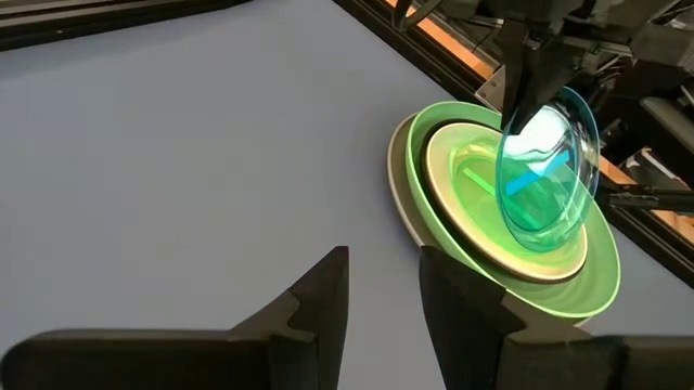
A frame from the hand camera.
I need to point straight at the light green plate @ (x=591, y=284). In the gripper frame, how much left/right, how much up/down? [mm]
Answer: 218 mm right, 133 mm down
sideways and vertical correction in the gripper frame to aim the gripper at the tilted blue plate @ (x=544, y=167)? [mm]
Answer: 170 mm right, 28 mm down
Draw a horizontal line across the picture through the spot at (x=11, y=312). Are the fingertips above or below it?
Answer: above
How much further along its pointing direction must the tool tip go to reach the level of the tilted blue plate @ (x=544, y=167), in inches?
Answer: 8.6 in
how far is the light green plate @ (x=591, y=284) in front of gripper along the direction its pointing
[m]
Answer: 0.186 m
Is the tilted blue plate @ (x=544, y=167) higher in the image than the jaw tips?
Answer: yes
